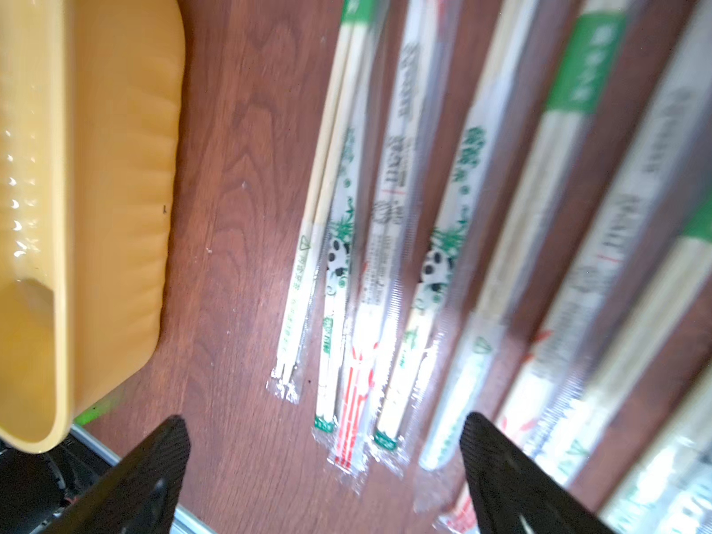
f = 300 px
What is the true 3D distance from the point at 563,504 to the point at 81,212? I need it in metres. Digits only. 0.177
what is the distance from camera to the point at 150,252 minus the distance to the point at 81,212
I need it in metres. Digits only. 0.043
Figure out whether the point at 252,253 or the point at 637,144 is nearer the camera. point at 637,144
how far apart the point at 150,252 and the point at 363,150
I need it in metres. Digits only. 0.126
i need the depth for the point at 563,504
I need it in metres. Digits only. 0.070
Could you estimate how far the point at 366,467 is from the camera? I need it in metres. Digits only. 0.165
